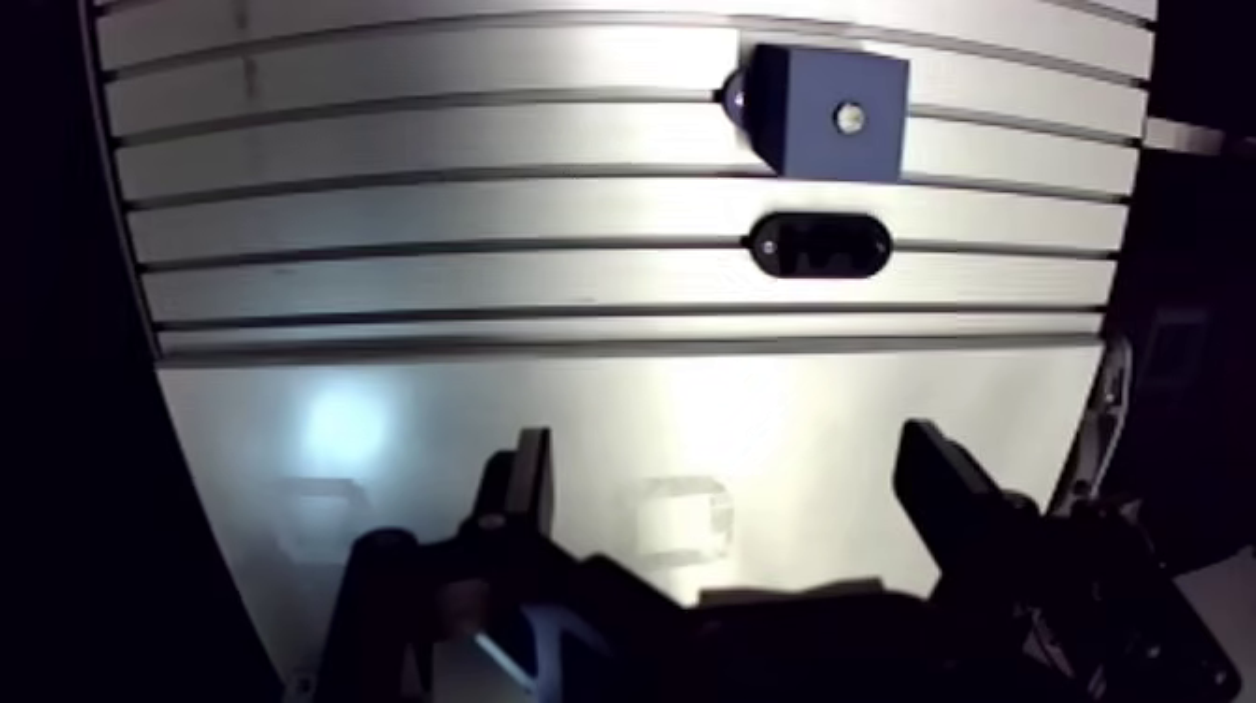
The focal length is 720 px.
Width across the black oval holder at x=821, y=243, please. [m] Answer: I'd say 0.045 m.
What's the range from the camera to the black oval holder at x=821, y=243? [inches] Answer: The black oval holder at x=821, y=243 sits about 18.5 in away.
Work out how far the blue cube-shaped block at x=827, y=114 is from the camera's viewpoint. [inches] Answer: Depth: 14.6 in.
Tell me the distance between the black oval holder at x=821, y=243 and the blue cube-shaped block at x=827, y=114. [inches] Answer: I'd say 4.6 in.
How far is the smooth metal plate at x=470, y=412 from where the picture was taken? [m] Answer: The camera is 0.519 m from the smooth metal plate at x=470, y=412.
